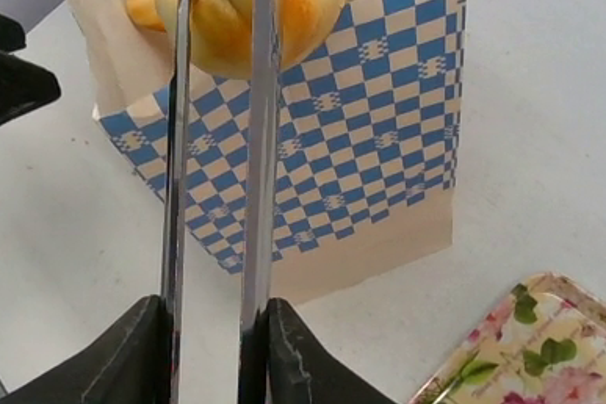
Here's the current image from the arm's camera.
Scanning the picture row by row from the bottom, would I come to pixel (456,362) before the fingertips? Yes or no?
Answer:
Yes.
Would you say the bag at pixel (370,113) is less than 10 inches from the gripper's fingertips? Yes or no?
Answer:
yes
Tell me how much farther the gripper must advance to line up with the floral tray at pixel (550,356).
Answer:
About 4.7 inches, forward only.
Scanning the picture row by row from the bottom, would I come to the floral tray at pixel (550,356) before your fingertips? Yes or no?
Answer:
Yes.
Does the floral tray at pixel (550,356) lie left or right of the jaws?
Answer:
The floral tray at pixel (550,356)? right.
